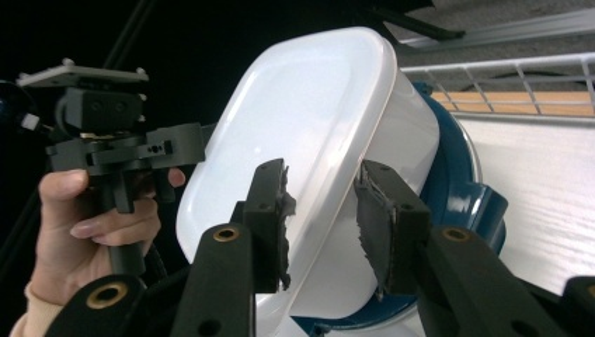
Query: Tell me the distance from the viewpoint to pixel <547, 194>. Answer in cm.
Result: Depth: 17.0 cm.
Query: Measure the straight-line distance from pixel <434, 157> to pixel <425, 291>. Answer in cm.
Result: My estimate is 9.2 cm.
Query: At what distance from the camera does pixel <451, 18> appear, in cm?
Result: Somewhere near 109.4 cm.
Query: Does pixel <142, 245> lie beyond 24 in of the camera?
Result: No
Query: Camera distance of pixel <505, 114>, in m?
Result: I'd say 0.200 m.
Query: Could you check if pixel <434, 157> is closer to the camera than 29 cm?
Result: Yes
